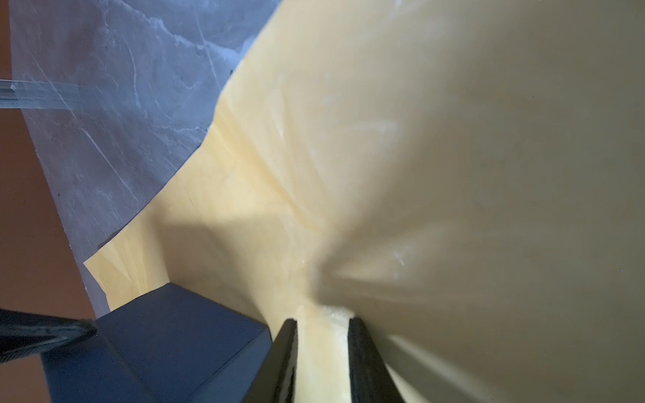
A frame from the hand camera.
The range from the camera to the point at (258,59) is 0.09 m.
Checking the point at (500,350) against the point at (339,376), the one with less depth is the point at (500,350).
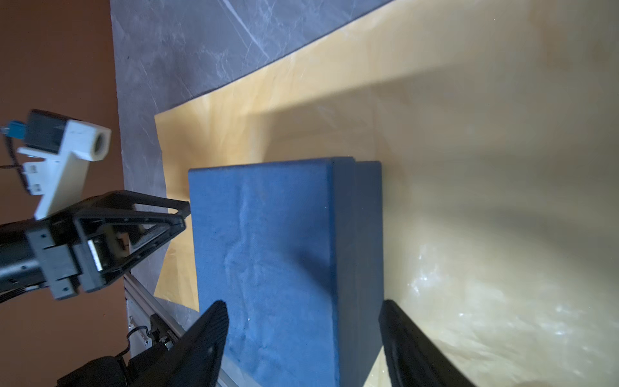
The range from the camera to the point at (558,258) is 0.11 m.
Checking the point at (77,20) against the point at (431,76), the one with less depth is the point at (431,76).
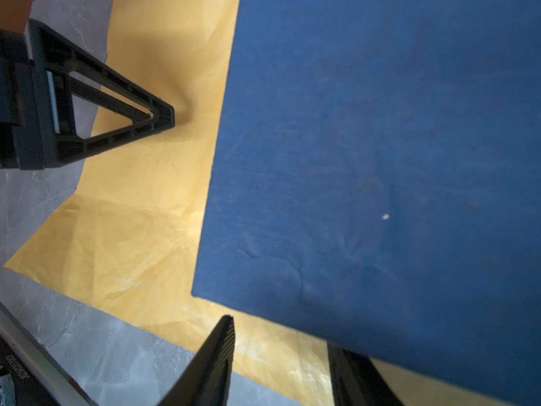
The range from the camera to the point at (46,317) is 0.25 m.
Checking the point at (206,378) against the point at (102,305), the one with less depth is the point at (206,378).
